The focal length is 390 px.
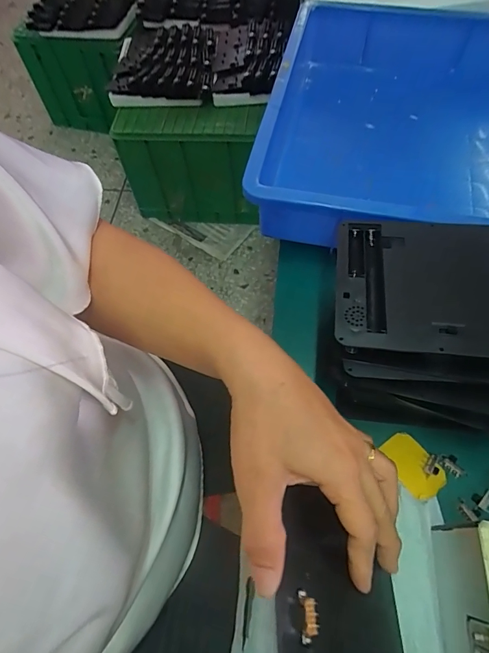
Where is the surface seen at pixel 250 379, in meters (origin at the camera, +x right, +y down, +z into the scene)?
(0.004, 0.032, 0.241)

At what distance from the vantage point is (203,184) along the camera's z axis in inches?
51.20

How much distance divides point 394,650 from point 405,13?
0.648 metres

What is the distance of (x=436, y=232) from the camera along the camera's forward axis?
29.4 cm

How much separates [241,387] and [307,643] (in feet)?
0.450

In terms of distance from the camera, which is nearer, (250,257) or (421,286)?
(421,286)

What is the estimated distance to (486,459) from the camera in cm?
30.8

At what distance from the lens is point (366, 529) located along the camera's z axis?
0.757 ft

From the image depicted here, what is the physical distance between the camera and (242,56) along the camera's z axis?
123.0cm

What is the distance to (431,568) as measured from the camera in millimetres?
279

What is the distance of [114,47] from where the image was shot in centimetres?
140.3

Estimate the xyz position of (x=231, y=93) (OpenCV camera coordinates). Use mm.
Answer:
(-38, -691, 1167)

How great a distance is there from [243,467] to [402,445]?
0.158 metres

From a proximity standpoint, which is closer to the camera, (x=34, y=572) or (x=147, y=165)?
(x=34, y=572)

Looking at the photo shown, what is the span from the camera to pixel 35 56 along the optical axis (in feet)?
5.036

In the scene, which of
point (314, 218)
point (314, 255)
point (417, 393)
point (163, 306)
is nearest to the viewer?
point (417, 393)

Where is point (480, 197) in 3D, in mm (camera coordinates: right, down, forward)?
(262, -143, 435)

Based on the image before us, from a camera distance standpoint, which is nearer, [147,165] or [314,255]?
[314,255]

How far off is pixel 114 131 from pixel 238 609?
4.165 feet

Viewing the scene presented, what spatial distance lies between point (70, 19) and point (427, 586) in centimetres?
187.5

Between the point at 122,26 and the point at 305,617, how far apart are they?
6.070 feet

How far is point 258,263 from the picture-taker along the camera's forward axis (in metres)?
1.330

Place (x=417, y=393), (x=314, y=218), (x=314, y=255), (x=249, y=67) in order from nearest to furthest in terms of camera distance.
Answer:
(x=417, y=393) < (x=314, y=218) < (x=314, y=255) < (x=249, y=67)
